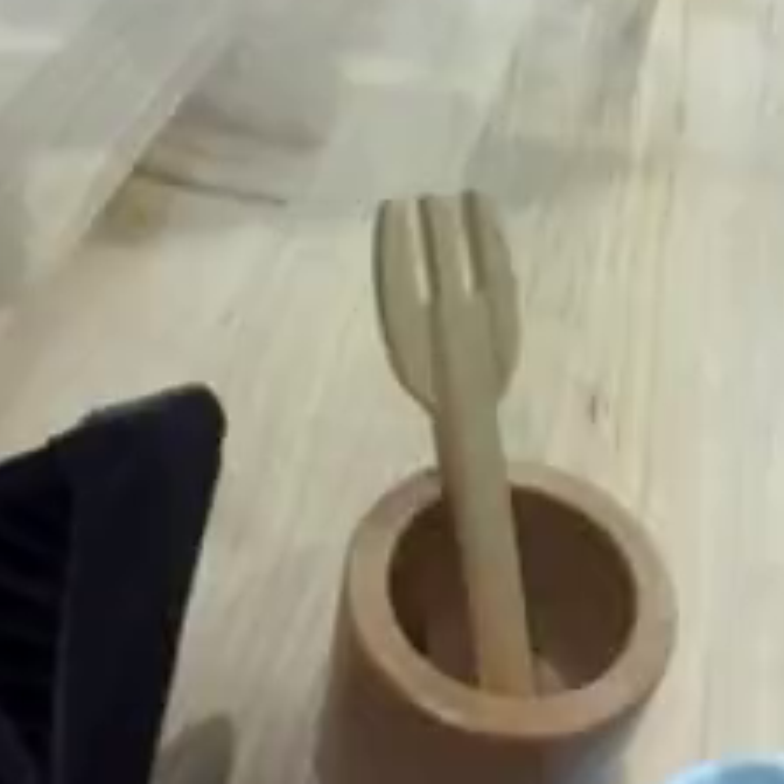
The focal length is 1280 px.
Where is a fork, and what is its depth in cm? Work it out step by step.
Position in the image: (456, 428)
Edges: (433, 193), (495, 686)
Apparent size = sqrt((495 - 433)^2 + (686 - 193)^2) = 497 px
Real size ≈ 8.9 cm
Depth = focal length * real size / apparent size = 1280 * 8.9 / 497 = 22.9 cm
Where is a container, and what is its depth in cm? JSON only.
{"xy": [386, 736], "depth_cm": 20.8}
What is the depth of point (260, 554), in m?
0.281
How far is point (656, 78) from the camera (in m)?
0.463
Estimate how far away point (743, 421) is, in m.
0.340
